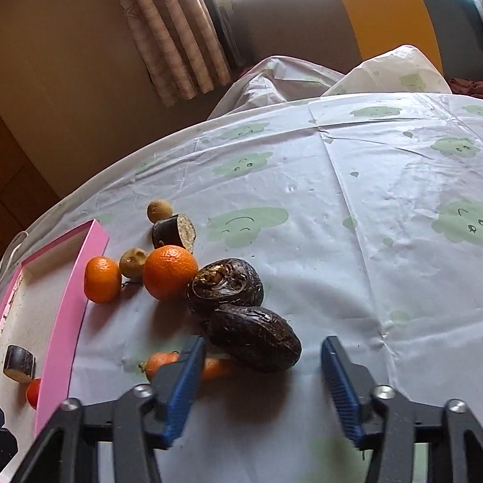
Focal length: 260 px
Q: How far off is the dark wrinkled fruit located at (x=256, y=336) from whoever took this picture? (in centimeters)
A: ~10.8 cm.
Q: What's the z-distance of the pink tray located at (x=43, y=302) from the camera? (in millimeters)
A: ~234 mm.
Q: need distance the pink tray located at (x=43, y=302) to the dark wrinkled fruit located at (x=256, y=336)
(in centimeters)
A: ~29.1 cm.
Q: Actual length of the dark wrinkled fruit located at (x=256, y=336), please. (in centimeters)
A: ~4.4 cm.
